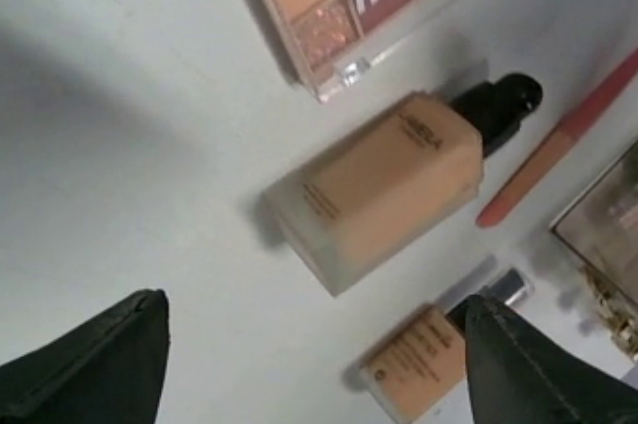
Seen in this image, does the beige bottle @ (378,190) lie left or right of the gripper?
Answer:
Right
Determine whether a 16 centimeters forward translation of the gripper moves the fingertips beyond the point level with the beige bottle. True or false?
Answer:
True
